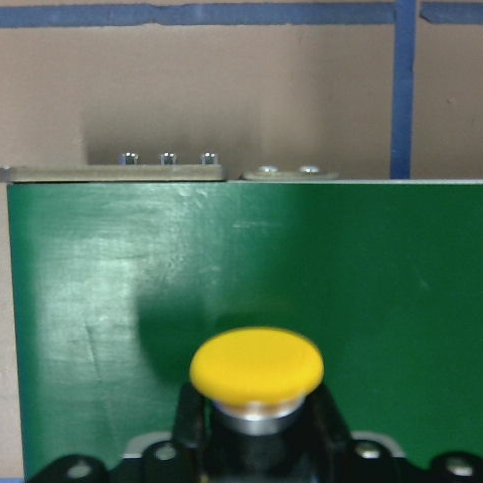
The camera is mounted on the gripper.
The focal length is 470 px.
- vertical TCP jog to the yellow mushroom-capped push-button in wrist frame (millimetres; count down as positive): -23
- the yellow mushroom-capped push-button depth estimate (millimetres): 139
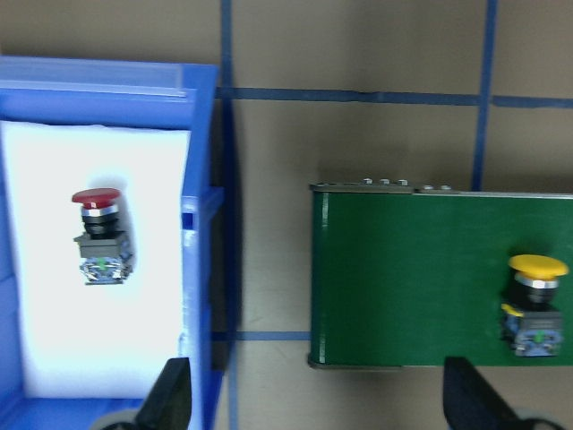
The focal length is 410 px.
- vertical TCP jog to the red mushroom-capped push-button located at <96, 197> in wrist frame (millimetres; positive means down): -53
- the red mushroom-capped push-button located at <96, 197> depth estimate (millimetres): 346
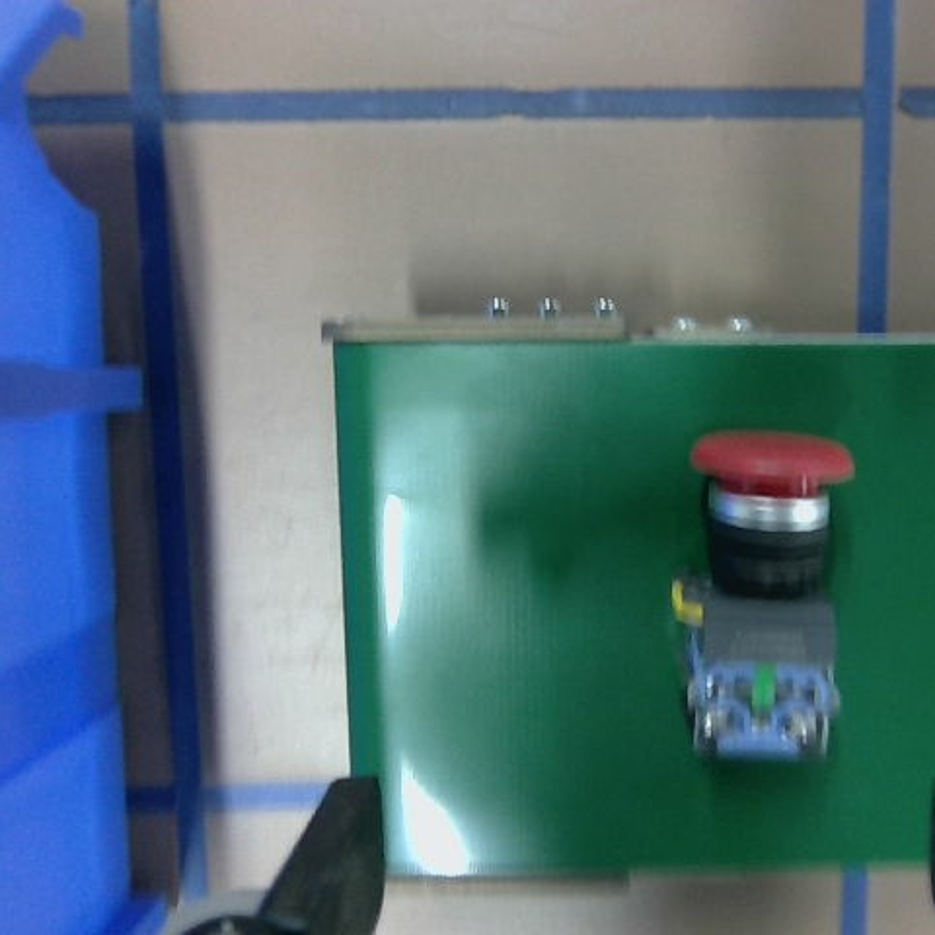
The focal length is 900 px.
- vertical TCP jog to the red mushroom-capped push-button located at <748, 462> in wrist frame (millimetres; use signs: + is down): -52
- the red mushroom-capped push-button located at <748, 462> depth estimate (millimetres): 234
